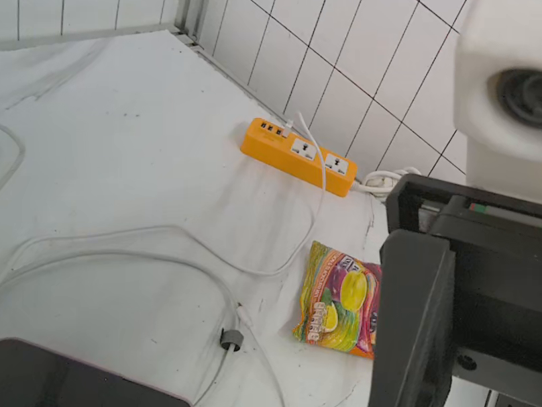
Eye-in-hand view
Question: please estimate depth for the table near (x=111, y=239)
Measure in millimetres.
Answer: 527 mm or so.

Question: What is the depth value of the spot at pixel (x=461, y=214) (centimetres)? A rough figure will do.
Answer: Looks like 13 cm.

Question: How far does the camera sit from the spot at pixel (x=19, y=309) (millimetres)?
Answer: Roughly 460 mm from the viewpoint.

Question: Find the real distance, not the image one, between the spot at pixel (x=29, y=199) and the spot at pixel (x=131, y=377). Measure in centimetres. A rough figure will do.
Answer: Around 20 cm, point to point.

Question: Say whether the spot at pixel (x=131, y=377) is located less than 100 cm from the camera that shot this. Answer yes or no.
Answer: Yes.

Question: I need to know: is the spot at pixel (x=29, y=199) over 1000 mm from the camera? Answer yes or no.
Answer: No.

